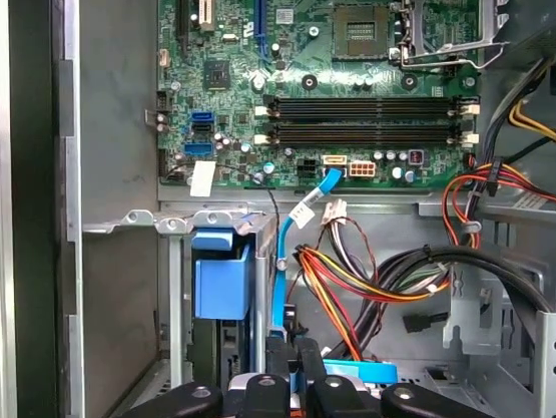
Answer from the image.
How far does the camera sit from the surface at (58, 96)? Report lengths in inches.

Around 6.3 in

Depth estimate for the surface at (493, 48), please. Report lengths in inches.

Around 10.8 in

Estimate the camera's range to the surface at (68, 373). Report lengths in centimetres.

Around 16.9 cm

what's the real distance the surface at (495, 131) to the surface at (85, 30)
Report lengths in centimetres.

Around 27.9 cm

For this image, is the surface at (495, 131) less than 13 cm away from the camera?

No

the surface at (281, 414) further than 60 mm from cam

Yes

